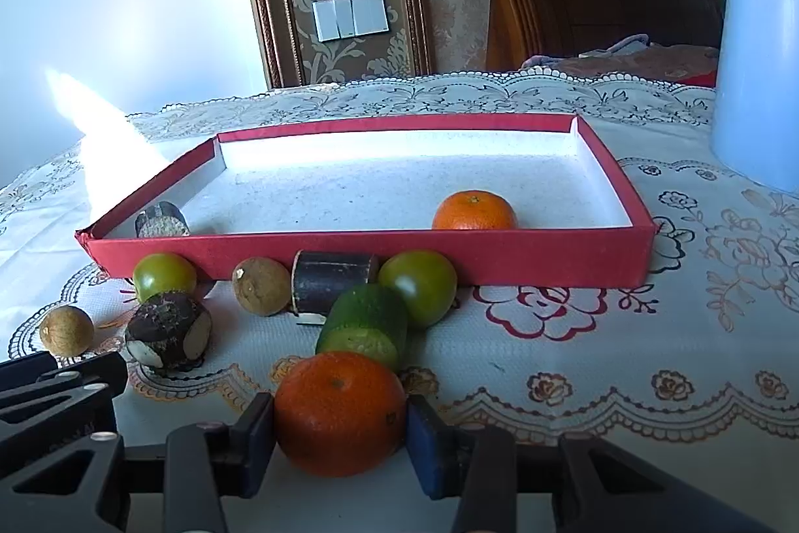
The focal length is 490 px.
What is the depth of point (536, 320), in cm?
20.1
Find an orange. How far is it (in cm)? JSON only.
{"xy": [337, 403], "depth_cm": 12.7}
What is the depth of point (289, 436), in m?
0.13
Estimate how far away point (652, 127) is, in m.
0.39
